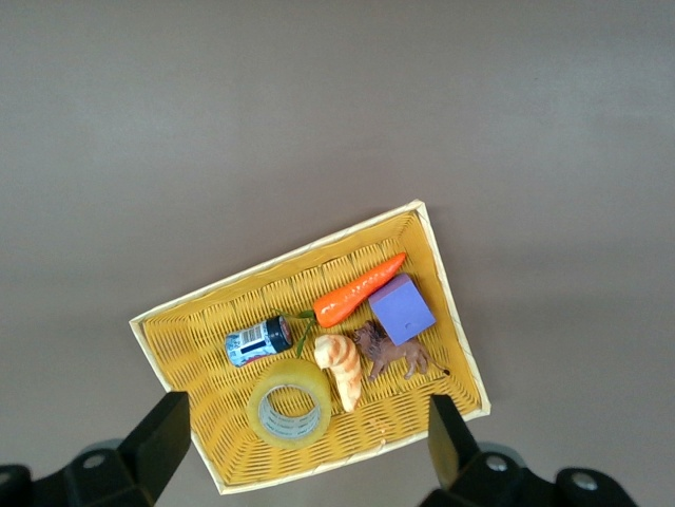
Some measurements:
the tape width across (centimetres): 11
the yellow basket camera distance (centimetres): 56
